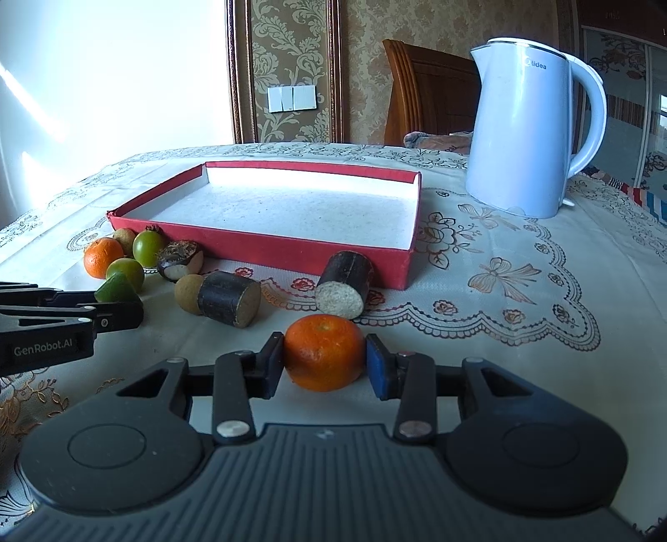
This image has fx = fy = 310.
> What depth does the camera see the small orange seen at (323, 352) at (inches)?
5.0 in.
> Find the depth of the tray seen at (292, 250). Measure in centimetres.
Roughly 23.1 cm.
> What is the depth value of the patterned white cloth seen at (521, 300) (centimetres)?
20.3 cm or so.
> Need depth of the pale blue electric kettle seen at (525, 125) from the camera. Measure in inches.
The pale blue electric kettle seen at (525, 125) sits about 11.7 in away.
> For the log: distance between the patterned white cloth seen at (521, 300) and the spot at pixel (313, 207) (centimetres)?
It comes to 23.6 cm.
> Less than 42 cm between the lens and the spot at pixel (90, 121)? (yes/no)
no
